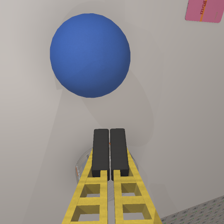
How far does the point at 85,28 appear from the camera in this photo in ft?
0.367

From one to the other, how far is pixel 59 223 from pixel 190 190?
28.1 cm

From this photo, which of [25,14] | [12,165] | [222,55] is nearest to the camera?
[25,14]

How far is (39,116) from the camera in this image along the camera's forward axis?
0.185 m

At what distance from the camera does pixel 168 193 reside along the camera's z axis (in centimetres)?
35.4

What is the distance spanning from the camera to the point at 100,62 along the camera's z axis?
114 millimetres

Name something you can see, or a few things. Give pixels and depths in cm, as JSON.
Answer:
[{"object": "ball", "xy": [90, 55], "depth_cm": 11.1}]

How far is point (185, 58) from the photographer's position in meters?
0.217

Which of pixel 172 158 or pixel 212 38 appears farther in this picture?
pixel 172 158

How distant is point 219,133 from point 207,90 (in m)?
0.113

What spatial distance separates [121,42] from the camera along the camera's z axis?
4.79 inches

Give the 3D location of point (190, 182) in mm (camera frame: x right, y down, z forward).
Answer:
(168, 151, 363)

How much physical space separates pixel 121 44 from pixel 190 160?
28.5 centimetres

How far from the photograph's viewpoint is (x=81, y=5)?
0.500ft

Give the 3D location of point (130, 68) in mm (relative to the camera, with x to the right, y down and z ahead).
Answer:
(22, -51, 197)

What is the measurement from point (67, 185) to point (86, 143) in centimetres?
7.8

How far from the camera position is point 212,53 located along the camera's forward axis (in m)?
0.227

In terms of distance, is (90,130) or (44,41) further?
(90,130)
